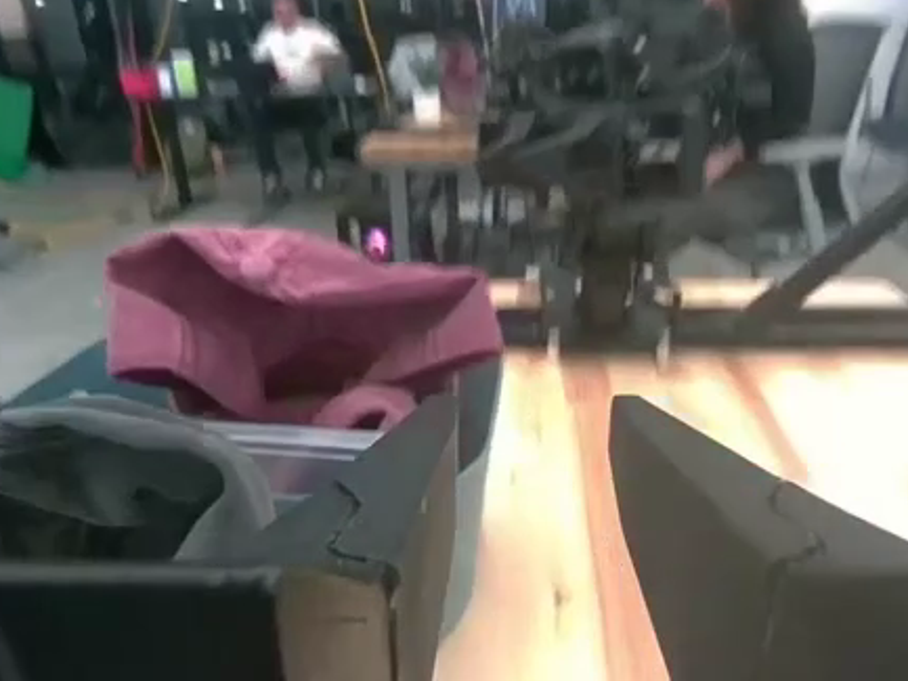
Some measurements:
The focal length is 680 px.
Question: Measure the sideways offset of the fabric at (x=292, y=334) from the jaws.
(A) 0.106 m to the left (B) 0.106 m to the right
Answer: (A)

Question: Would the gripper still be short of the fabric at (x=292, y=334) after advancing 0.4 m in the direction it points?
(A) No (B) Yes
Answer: (A)

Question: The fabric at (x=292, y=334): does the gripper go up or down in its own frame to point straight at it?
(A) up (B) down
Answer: (B)

